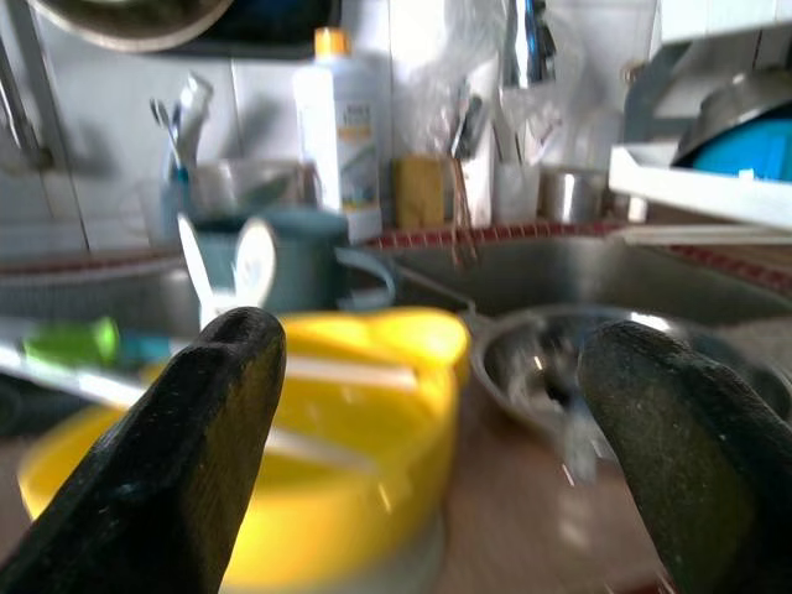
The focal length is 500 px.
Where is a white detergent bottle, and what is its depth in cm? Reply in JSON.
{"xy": [337, 87], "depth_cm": 52.8}
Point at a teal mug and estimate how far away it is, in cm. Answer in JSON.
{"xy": [314, 256], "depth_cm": 23.0}
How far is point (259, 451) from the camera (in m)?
0.089
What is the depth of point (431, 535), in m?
0.181
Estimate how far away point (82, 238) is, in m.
0.596
